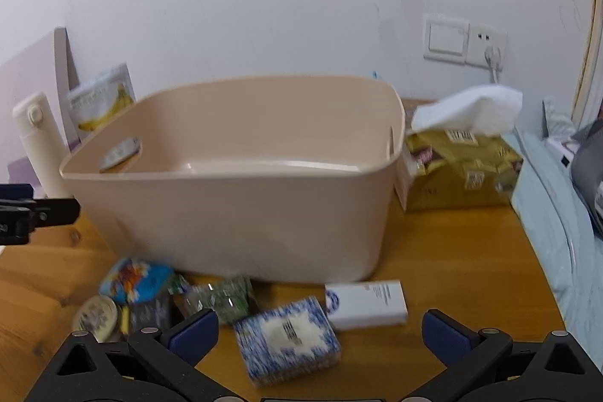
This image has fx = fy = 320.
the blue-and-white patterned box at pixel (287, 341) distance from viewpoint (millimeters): 204
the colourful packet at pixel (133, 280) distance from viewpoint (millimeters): 244
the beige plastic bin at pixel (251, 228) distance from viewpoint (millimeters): 205
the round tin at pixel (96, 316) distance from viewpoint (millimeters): 217
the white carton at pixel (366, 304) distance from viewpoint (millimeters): 232
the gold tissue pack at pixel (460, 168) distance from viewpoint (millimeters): 285
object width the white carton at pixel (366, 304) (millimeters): 34
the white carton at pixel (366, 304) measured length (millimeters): 60
